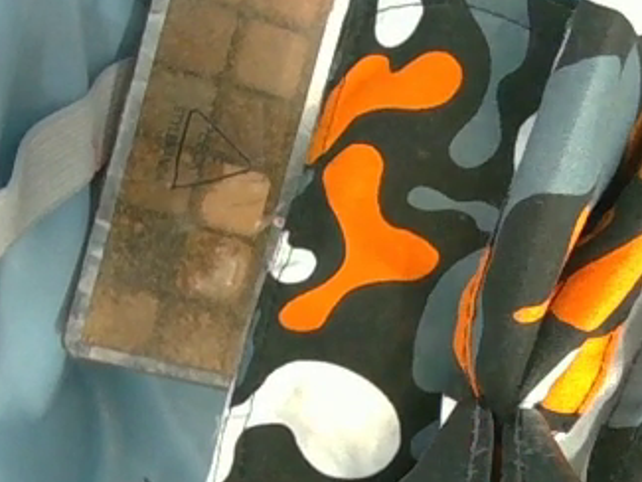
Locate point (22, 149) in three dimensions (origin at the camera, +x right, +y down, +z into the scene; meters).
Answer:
(-0.066, -0.020, 0.215)

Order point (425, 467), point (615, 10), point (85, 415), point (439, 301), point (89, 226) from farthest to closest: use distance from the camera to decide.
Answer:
point (85, 415)
point (89, 226)
point (439, 301)
point (615, 10)
point (425, 467)

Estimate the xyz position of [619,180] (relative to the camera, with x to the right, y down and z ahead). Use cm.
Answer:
(5.3, -1.1, 14.6)

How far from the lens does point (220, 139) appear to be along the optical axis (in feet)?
0.842

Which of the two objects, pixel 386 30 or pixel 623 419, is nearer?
pixel 623 419

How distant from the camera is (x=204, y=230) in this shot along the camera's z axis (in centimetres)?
25.8

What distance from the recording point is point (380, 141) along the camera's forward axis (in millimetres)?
190

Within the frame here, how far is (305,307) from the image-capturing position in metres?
0.180

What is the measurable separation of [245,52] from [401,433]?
134mm

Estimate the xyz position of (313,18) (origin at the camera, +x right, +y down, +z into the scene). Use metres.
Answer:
(-0.001, -0.063, 0.256)

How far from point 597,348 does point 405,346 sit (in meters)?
0.043

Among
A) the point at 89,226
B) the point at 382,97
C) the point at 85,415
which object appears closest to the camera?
the point at 382,97

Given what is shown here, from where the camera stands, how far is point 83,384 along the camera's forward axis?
0.907ft

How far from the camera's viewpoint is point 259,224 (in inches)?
10.16

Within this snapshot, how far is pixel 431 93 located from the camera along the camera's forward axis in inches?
7.49

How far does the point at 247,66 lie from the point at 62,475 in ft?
0.439

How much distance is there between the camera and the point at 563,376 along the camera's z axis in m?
0.133

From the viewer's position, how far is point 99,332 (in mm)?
255

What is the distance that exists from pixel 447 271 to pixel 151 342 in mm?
112

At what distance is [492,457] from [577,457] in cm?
4.5

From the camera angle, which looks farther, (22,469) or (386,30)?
(22,469)

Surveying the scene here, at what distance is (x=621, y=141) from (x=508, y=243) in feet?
0.092

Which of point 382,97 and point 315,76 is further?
point 315,76
